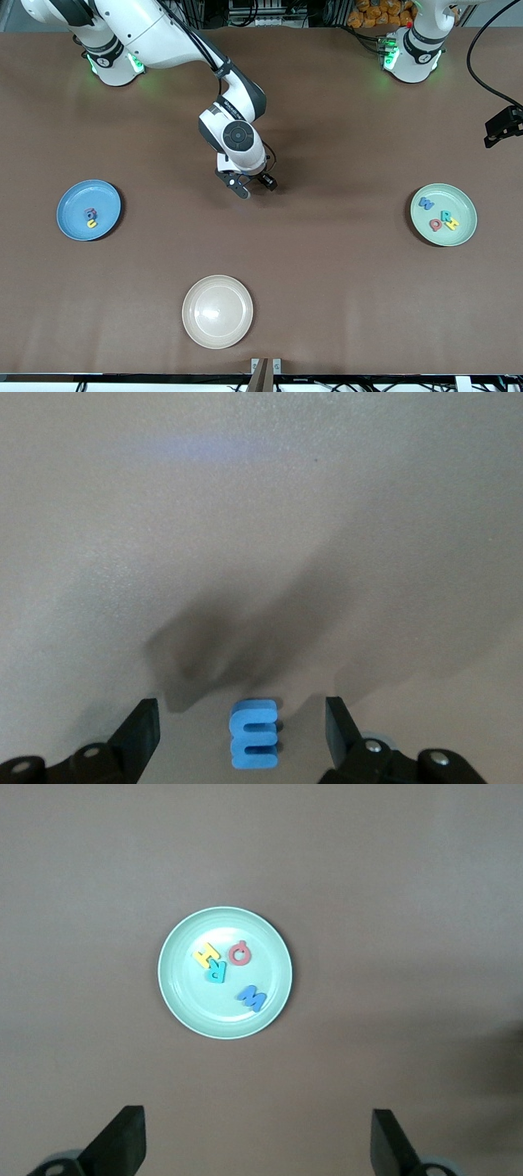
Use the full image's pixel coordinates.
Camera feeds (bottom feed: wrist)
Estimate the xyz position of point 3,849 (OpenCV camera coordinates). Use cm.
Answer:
(-38.6, -19.5, 59.6)

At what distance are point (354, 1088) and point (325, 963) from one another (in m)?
0.211

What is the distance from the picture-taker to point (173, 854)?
58.5 centimetres

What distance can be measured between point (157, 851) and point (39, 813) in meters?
0.183

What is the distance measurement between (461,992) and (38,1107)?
71.5cm

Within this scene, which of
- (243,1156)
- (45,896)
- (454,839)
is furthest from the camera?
(243,1156)

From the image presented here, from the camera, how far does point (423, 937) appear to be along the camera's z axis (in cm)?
58.3

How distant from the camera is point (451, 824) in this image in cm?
55.9

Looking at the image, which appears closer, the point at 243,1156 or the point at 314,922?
the point at 314,922

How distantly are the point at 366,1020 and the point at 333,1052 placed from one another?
73mm

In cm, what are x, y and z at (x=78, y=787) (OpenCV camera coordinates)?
(-27.0, -28.4, 57.9)

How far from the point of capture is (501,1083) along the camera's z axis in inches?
23.86

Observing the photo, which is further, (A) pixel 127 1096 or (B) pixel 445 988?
(A) pixel 127 1096

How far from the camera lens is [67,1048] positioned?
0.633m

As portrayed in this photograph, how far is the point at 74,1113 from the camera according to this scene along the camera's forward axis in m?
0.648

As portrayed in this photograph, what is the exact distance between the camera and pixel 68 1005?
2.045 feet

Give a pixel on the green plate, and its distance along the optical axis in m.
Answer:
(187, 1001), 0.602 m

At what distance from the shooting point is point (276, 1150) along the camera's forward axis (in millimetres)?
640
